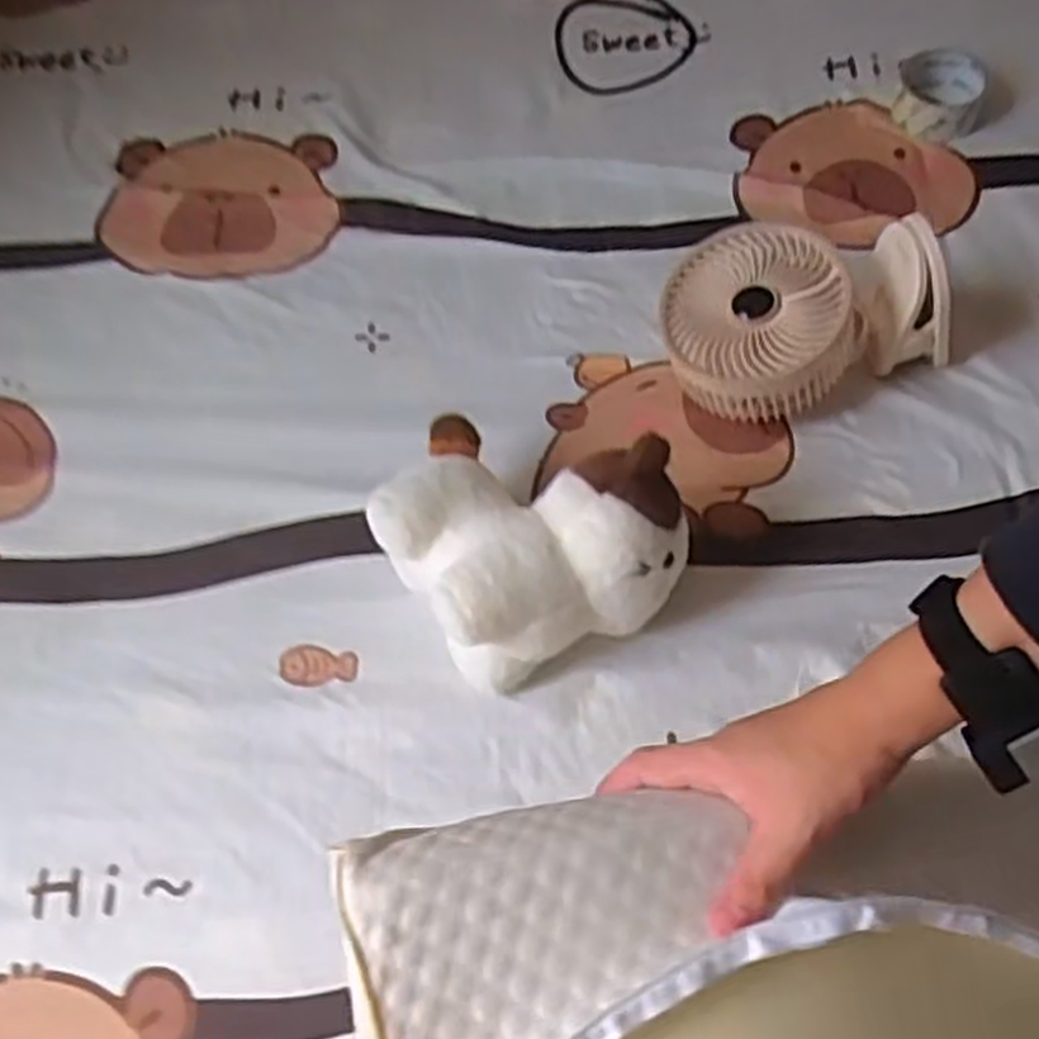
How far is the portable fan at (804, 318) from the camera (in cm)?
81.8
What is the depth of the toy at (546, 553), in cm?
72.7
